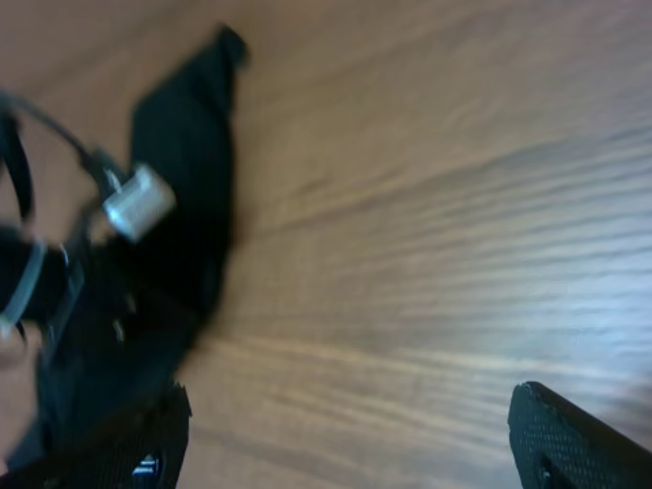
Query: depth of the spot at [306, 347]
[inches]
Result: 12.2 in
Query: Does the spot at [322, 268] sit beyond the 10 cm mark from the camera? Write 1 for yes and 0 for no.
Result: 1
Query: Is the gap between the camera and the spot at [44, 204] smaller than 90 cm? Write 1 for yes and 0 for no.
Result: 1
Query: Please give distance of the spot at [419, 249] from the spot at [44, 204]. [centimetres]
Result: 58.7 cm
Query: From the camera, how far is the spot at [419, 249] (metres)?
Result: 0.272 m
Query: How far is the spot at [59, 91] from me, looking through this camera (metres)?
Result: 0.701 m
